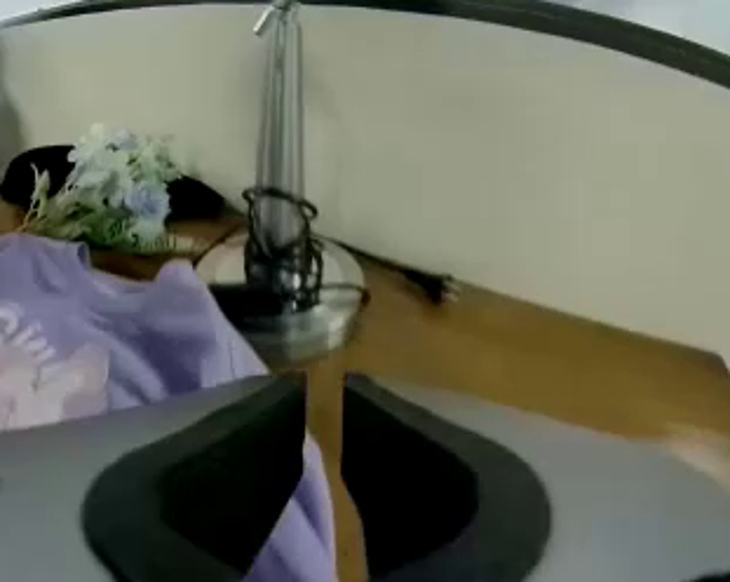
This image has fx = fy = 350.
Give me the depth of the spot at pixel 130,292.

around 25.9cm

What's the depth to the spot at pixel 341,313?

around 28.2cm

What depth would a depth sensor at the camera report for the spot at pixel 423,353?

around 29.7cm

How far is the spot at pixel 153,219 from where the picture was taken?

around 30.7cm

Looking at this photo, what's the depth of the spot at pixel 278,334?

around 25.6cm

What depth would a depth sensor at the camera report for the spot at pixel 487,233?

around 33.6cm

